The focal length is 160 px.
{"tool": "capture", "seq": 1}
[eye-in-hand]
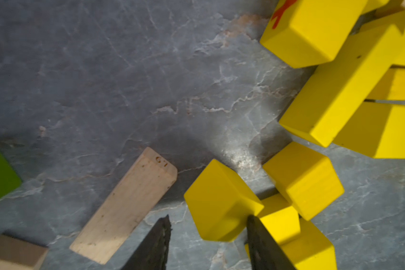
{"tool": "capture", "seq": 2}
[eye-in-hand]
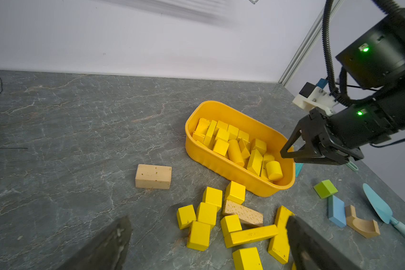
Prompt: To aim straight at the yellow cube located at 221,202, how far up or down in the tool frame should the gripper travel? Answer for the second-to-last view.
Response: According to the wrist camera, the yellow cube located at 221,202 sits relative to the claw's center line at 2.1 cm up.

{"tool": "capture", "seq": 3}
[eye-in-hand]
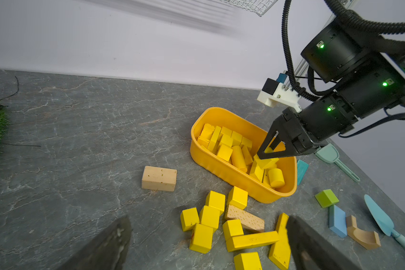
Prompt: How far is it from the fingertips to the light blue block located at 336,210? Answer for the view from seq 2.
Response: The light blue block located at 336,210 lies roughly 40.7 cm from the fingertips.

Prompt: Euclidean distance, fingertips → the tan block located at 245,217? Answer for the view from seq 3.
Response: From the end effector fingertips to the tan block located at 245,217 it is 24.5 cm.

